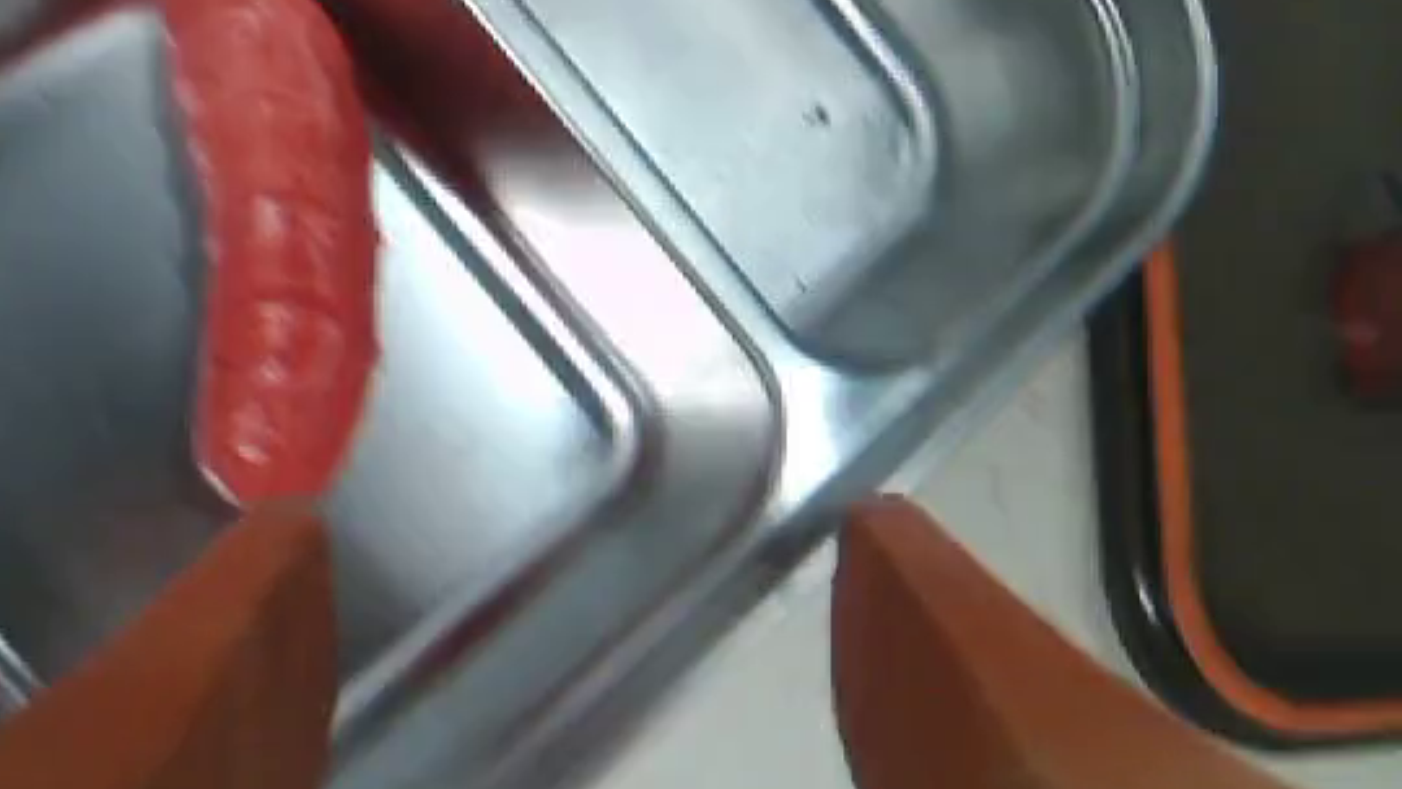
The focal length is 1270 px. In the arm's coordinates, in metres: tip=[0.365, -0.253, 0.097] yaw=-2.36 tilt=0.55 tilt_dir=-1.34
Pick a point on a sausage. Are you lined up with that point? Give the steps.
Sausage: pixel (273, 120)
Spot straight below the gripper: (391, 499)
Gap right in the image ≈ -0.023 m
Gap up in the image ≈ 0.059 m
Image right, in the arm's axes = (cos(yaw), sin(yaw)) = (cos(-2.36), sin(-2.36)) = (-0.710, -0.704)
Image up, in the arm's axes = (-sin(yaw), cos(yaw)) = (0.704, -0.710)
Move = gap right · image right + gap up · image up = -0.023 · (-0.710, -0.704) + 0.059 · (0.704, -0.710) = (0.058, -0.026) m
Target = tip + move = (0.365, -0.253) + (0.058, -0.026) = (0.423, -0.279) m
Length of the move = √(0.058² + (-0.026)²) = 0.064 m
Lined up (within 0.02 m)? 0.064 ≥ 0.02, so no
